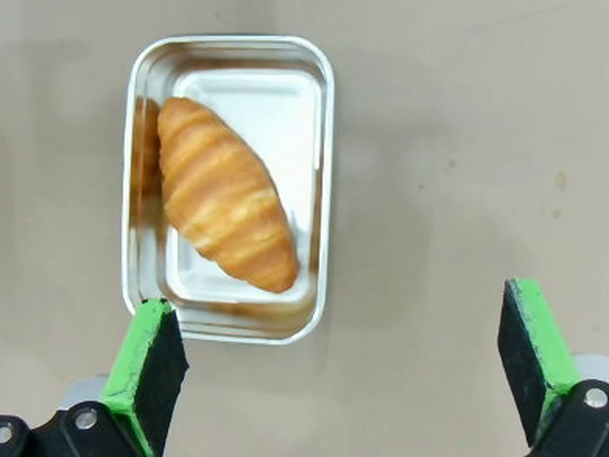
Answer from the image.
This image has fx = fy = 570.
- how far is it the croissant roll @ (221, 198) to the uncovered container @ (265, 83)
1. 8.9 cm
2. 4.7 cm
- 1
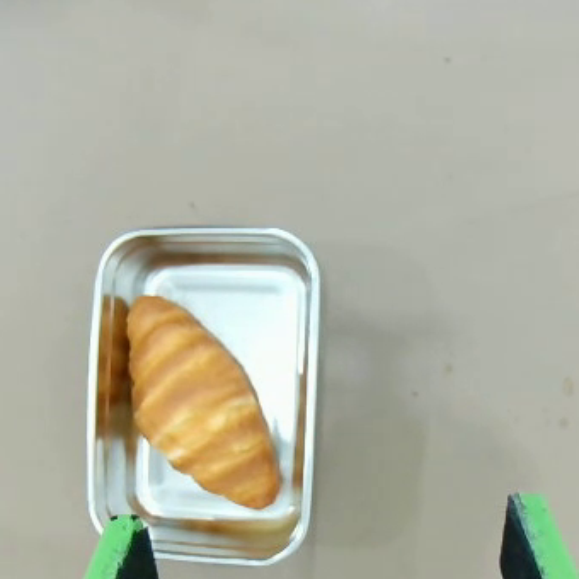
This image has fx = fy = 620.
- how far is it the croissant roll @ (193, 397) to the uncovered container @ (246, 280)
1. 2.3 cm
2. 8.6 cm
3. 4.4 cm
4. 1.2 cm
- 2
